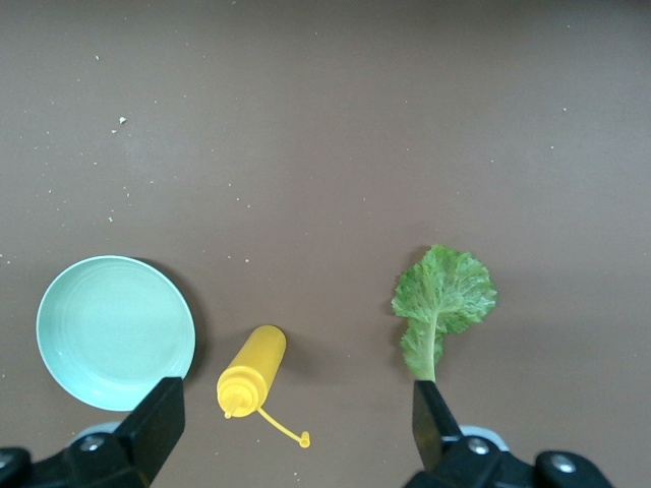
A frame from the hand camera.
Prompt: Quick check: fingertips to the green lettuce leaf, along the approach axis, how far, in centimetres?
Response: 30.6

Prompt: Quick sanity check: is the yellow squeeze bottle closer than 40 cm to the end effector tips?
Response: Yep.

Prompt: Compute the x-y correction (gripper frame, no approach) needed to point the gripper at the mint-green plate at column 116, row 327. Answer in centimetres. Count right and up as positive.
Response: [-25.8, -8.4]

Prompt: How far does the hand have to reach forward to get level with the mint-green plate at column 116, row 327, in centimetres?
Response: 33.3

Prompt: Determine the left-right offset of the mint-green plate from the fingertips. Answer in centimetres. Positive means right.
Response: -25.8

